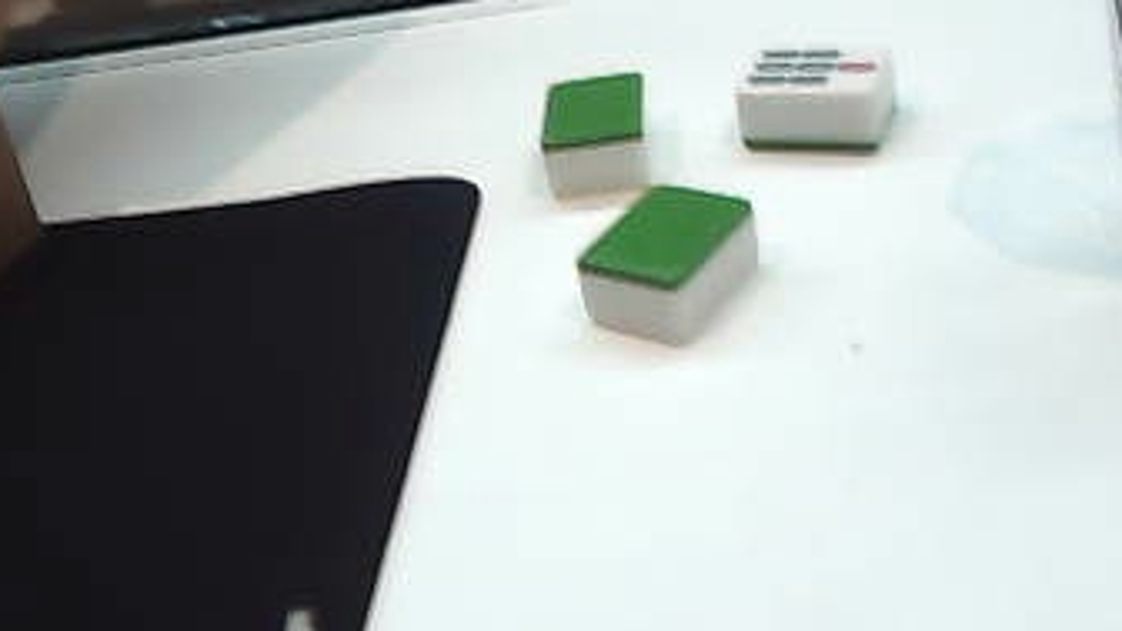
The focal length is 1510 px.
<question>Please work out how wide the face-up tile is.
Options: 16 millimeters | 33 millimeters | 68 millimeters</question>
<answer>33 millimeters</answer>
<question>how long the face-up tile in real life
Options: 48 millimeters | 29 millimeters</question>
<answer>48 millimeters</answer>
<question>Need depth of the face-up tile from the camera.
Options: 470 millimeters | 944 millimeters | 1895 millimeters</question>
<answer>470 millimeters</answer>
